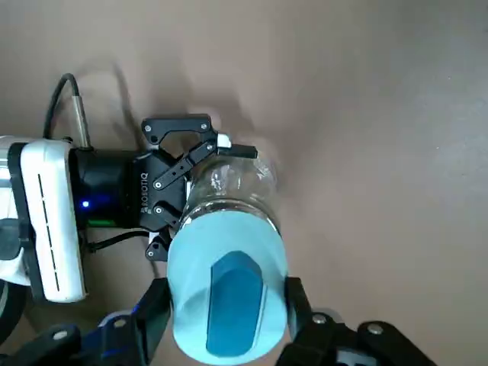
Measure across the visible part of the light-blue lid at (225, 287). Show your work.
True span ≈ 5.0 cm
Edge pixels: (170, 287), (284, 287)
Span in the image = 284 − 170 = 114 px
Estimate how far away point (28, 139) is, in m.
0.226
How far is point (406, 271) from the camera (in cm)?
35.0
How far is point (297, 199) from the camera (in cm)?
32.7
